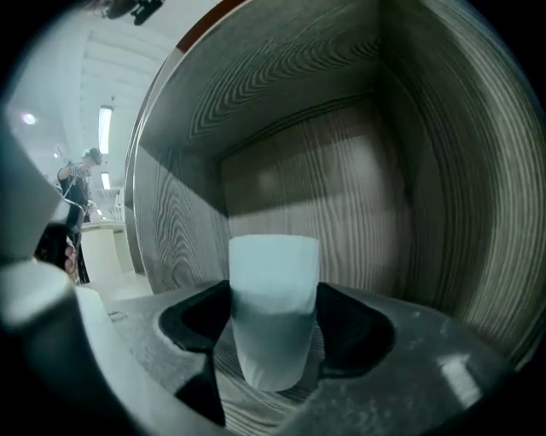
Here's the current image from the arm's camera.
Measured from the camera, the point at (302, 174) is 13.9 centimetres away.
Measured from the camera, the point at (336, 266) is 12.9 centimetres away.
Measured from the camera, the point at (165, 158) is 12.4 centimetres away.
Measured from the camera, the point at (236, 307) is 7.6 centimetres away.
Measured from the camera, the point at (267, 243) is 7.3 centimetres away.
Measured from the camera, the point at (217, 166) is 19.7 centimetres away.
The depth of the point at (312, 283) is 8.0 centimetres.
